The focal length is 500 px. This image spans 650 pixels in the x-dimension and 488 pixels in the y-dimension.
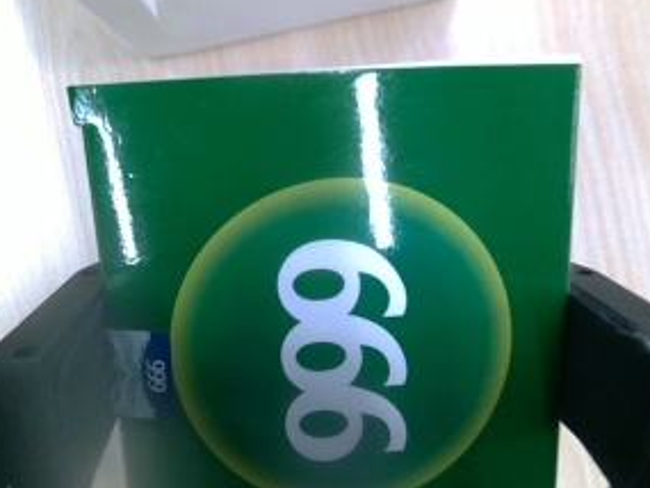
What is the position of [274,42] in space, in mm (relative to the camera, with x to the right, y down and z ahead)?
(-23, -91, 224)

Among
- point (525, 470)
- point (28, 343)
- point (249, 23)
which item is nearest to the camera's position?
point (28, 343)

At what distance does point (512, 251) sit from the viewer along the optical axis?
0.079 metres

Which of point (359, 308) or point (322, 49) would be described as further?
point (322, 49)

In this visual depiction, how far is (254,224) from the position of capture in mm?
76

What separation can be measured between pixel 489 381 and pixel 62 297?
7.1 centimetres

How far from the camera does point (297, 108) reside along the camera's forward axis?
0.073 meters

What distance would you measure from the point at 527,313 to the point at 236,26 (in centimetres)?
16.7

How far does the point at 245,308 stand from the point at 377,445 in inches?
1.24

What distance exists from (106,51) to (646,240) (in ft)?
0.869

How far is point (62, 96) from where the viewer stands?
22.0cm

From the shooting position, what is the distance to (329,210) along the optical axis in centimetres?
7.6

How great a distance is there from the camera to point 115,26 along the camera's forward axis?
170 mm

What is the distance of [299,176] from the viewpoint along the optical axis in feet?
0.248

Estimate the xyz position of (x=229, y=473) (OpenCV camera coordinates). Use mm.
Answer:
(-17, 39, 83)

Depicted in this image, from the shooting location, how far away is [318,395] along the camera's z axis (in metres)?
0.080

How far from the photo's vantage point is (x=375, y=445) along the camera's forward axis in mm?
82

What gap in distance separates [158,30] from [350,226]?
14.7cm

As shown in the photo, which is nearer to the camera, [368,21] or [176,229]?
[176,229]

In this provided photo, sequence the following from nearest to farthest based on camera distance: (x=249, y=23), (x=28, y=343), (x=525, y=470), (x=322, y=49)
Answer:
(x=28, y=343)
(x=525, y=470)
(x=249, y=23)
(x=322, y=49)

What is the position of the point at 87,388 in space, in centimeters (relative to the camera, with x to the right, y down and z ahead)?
(-3.7, 2.2, 7.3)

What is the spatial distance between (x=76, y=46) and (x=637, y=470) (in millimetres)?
248

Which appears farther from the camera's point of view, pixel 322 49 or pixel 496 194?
pixel 322 49
